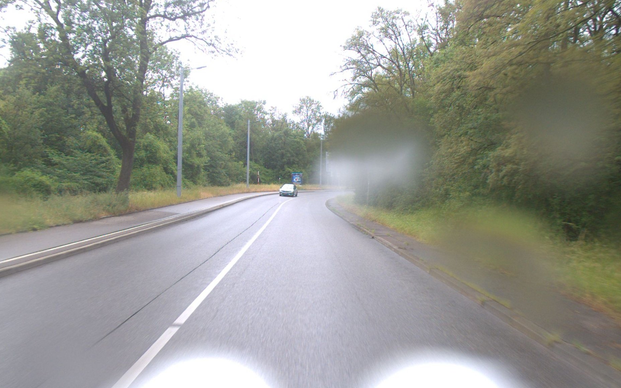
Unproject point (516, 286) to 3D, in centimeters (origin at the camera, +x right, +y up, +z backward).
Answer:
(323, -139, -849)

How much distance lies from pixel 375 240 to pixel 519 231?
4.40 m

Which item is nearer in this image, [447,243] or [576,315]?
[576,315]

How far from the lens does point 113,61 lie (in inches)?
864

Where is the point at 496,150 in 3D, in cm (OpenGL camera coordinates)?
(598, 132, -1733)

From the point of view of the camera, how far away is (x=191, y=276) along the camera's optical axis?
9673 mm

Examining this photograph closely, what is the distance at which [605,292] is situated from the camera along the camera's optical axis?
695 centimetres

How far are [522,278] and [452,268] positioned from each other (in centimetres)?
141

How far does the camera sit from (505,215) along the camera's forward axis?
1707 centimetres

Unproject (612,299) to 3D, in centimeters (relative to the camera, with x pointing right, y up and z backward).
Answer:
(381, -127, -681)

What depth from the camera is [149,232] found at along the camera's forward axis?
58.0ft

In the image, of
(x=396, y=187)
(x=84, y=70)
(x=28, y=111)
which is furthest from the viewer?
(x=28, y=111)

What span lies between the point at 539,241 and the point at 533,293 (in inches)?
318

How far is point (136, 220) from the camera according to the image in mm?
21349

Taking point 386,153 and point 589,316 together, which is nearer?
point 589,316

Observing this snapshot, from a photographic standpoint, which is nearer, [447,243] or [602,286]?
[602,286]

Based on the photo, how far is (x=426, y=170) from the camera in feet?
91.2

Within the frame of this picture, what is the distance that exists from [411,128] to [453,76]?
10172 mm

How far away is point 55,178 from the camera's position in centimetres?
3196

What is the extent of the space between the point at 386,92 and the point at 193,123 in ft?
137

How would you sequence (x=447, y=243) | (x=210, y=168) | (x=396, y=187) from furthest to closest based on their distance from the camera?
(x=210, y=168) → (x=396, y=187) → (x=447, y=243)

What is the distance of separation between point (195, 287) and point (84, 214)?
12.5 m

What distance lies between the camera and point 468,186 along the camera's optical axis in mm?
18525
